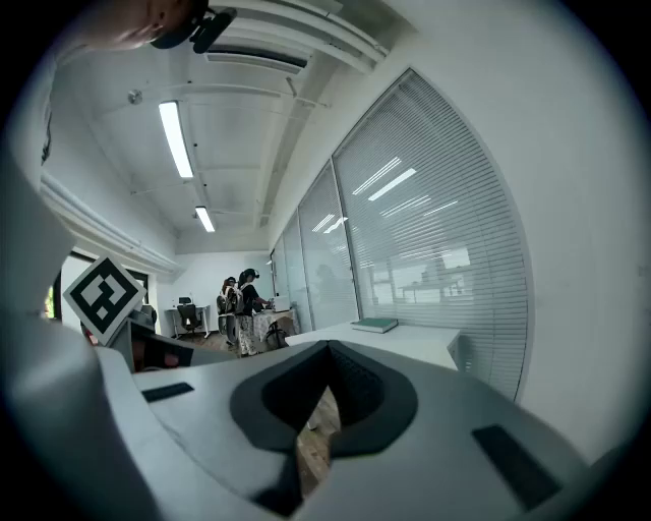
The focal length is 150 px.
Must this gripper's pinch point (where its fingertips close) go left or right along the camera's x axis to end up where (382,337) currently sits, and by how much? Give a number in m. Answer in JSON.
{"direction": "right", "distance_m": 0.291}

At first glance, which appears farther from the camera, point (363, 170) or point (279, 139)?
point (279, 139)

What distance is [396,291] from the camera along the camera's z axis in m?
0.892

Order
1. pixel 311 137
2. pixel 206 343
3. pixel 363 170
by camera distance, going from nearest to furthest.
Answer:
pixel 363 170 → pixel 311 137 → pixel 206 343

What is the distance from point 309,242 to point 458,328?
1763mm

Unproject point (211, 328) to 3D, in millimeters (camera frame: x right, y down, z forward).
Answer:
(-3278, 1890, 3552)

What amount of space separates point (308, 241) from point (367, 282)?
45.39 inches

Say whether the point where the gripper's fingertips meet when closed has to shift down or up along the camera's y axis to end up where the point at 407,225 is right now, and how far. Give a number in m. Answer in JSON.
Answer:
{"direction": "up", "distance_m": 0.259}

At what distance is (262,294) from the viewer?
432.1 centimetres

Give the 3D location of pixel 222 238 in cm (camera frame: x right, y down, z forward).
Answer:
(-323.2, -70.7, 419.6)

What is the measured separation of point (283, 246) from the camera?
10.585 feet

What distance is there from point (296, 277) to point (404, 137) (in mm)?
2297

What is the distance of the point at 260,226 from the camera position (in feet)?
15.526

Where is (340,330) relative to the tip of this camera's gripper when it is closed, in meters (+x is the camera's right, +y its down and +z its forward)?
(0.095, 0.400, 0.855)

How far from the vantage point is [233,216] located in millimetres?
4062

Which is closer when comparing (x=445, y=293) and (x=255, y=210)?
(x=445, y=293)

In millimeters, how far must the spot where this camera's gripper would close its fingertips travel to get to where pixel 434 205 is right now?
844

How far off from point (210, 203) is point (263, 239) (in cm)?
191.7

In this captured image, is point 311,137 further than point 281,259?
No

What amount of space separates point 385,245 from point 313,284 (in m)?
1.204

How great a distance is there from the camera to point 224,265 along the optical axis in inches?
160.26

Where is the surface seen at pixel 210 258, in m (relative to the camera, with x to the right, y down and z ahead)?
(-3.478, -0.075, 3.940)

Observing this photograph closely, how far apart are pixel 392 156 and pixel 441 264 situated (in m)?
0.733

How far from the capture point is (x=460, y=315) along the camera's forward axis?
1.828 ft

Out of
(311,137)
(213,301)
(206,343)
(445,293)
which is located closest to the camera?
(445,293)

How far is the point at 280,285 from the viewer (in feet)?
12.118

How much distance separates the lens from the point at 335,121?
1.327 m
